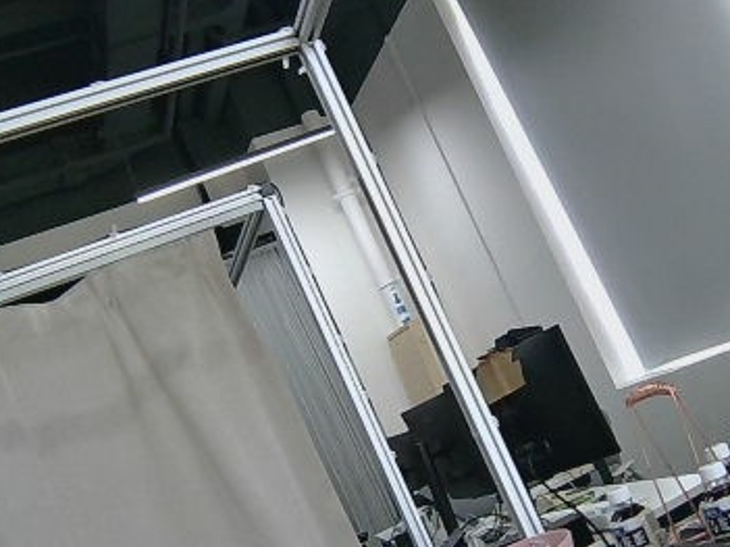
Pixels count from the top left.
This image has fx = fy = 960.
Operator: How far is it from point x=250, y=57 over to point x=7, y=444?
Options: 1.5 meters | 0.9 meters
Robot: 0.9 meters
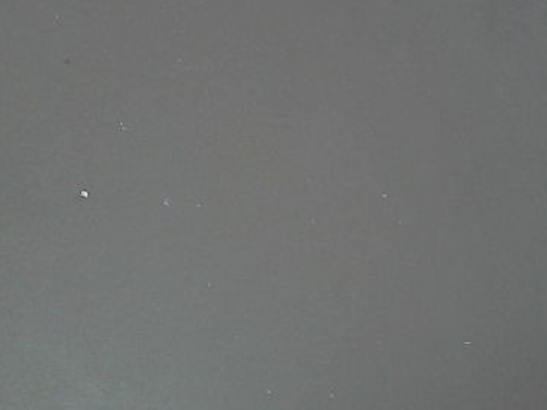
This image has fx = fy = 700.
Operator: How far is it from point x=510, y=61 over to point x=80, y=45?
Options: 0.2 meters | 0.1 meters
Robot: 0.2 meters
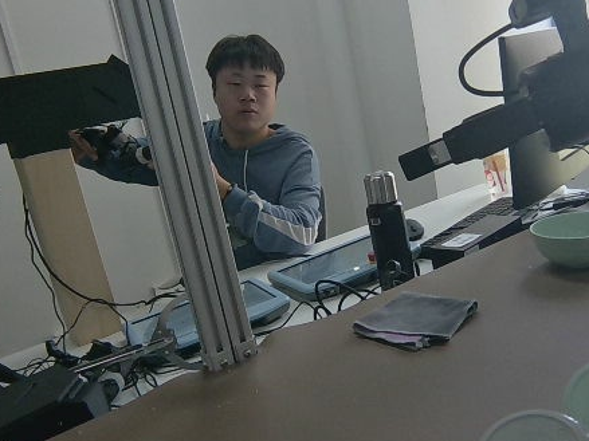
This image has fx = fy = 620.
Operator: How far is it from point x=216, y=282 over to point x=499, y=138?
Options: 0.4 meters | 0.3 meters
Robot: 0.4 meters
